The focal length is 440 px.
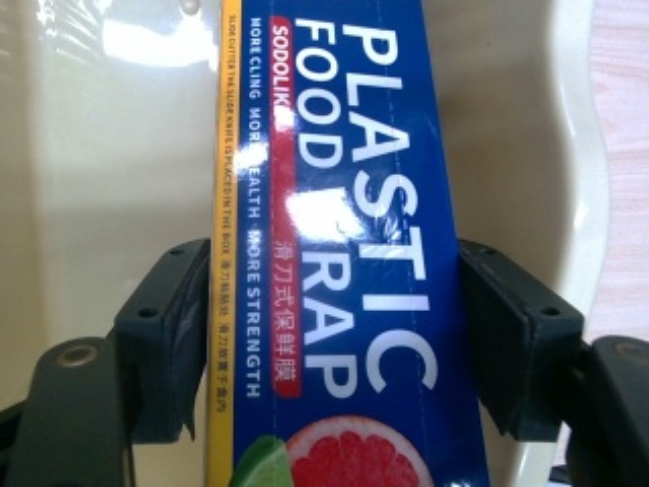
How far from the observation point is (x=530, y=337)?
72mm

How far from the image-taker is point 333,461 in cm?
7.2

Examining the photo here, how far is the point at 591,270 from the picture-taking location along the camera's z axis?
0.088 metres

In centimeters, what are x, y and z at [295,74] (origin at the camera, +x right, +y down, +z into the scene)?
(-0.6, -3.5, 9.0)

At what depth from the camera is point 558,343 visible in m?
0.071

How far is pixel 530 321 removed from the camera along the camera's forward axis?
0.072 meters

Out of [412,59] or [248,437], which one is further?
[412,59]

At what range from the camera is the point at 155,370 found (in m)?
0.069

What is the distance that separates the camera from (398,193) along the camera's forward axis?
0.293 ft

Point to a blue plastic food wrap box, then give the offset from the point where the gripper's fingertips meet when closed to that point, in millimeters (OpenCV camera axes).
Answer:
[343, 252], offset (4, -6, -29)

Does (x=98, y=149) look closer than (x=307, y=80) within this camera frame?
No

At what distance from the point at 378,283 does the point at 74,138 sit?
0.562 ft

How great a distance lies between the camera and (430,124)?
0.308 ft

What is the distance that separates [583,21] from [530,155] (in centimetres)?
2.7

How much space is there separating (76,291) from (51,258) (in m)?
0.020

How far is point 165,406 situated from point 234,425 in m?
0.012

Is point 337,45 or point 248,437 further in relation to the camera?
point 337,45

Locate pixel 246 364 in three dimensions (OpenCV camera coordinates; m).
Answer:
(-0.014, 0.021, 0.075)
